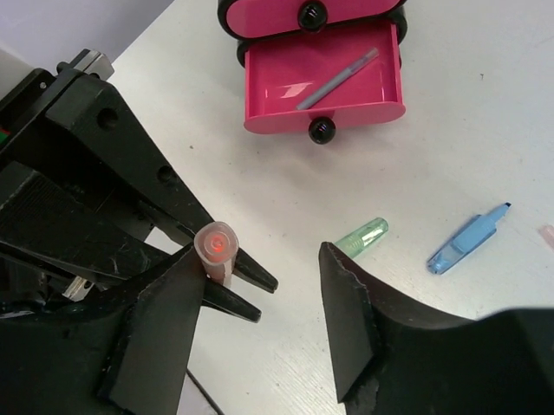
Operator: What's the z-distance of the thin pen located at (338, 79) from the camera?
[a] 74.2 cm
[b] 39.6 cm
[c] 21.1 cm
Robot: [b] 39.6 cm
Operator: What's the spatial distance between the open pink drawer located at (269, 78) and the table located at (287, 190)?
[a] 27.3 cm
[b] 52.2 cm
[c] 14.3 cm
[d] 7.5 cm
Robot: [c] 14.3 cm
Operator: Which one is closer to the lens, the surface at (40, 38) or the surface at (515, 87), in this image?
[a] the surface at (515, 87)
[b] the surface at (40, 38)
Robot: [a] the surface at (515, 87)
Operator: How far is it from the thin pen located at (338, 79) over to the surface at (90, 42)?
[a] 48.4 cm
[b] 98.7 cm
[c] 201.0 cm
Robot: [a] 48.4 cm
